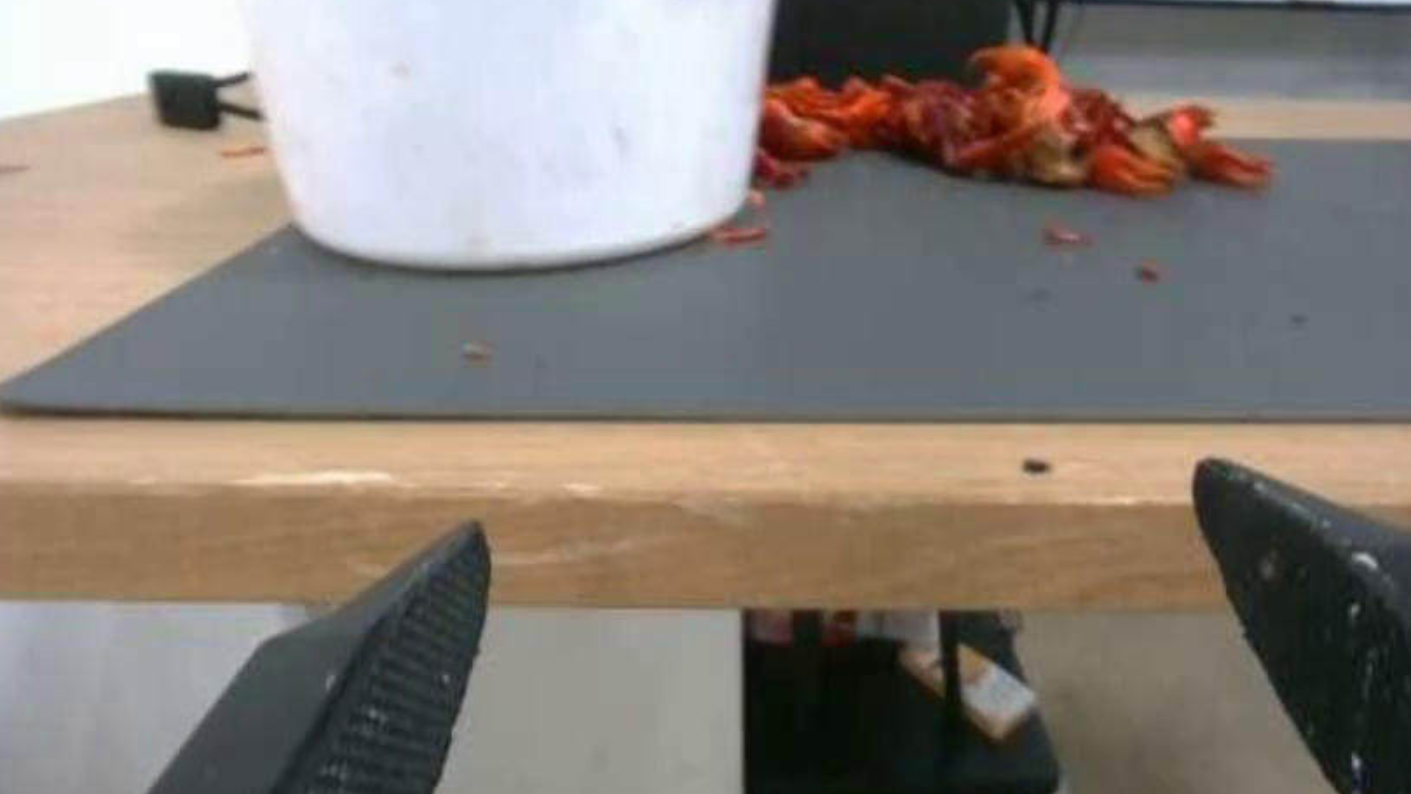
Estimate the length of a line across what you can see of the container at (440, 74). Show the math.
True size ~ 17.5 cm
Edges: (253, 64), (760, 93)
Size in pixels = sqrt((760 - 253)**2 + (93 - 64)**2) = 508 px
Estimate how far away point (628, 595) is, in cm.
18.1
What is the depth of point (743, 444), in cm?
19.3
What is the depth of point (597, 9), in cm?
26.2
